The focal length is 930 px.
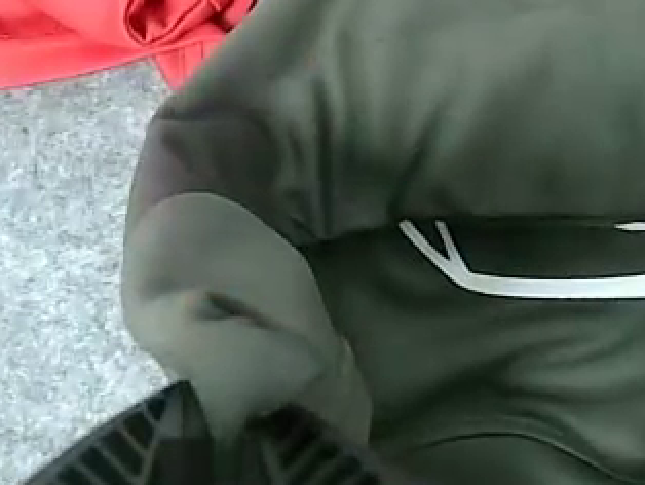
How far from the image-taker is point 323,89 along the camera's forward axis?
194 mm

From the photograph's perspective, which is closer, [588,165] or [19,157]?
[588,165]

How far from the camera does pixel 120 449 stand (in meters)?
0.111

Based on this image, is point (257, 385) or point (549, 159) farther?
point (549, 159)

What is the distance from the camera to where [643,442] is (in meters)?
0.212

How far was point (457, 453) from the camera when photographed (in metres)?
0.217

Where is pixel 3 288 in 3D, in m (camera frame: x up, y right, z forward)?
(-0.014, -0.097, 0.278)

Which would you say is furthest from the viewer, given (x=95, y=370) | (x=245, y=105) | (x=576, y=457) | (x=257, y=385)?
(x=95, y=370)

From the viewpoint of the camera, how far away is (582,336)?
0.216 metres

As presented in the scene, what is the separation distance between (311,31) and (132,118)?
0.308ft

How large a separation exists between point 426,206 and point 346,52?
0.132 feet

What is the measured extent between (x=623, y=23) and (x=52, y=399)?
0.613ft

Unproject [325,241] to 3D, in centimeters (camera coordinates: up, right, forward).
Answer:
(0.0, 0.1, 22.2)

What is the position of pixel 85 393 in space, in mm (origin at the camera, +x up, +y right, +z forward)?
(-45, -70, 271)

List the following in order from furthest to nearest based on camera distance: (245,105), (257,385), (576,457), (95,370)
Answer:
(95,370), (576,457), (245,105), (257,385)

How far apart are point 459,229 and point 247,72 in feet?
0.213

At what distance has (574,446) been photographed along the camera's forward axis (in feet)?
0.703

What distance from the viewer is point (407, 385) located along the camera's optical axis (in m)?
0.220

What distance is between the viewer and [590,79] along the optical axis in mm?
198

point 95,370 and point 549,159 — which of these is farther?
point 95,370

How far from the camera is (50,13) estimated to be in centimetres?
25.7

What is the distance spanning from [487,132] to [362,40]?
0.034 m

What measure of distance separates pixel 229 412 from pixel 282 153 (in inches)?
3.22
